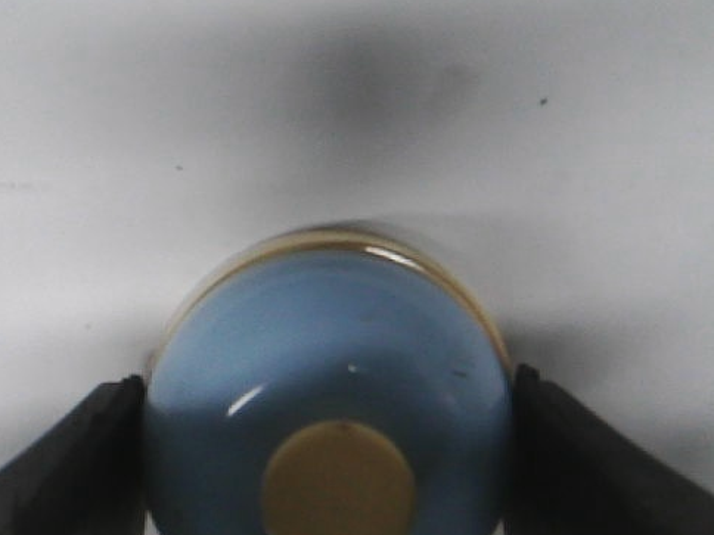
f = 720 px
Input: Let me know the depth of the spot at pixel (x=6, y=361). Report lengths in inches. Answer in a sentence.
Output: The distance from the camera to the spot at pixel (x=6, y=361) is 5.2 in.
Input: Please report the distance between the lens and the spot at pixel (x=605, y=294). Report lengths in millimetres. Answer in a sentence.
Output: Seen from the camera, the spot at pixel (x=605, y=294) lies at a depth of 141 mm.
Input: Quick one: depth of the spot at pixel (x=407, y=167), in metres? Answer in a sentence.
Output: The distance between the lens and the spot at pixel (x=407, y=167) is 0.136 m.
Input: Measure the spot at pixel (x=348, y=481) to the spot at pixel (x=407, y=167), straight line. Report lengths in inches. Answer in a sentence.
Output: The segment joining the spot at pixel (x=348, y=481) and the spot at pixel (x=407, y=167) has a length of 2.5 in.
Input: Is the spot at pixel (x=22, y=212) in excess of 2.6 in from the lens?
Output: Yes.
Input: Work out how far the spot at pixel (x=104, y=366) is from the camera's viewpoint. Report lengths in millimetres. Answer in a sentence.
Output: From where the picture was taken, the spot at pixel (x=104, y=366) is about 135 mm away.
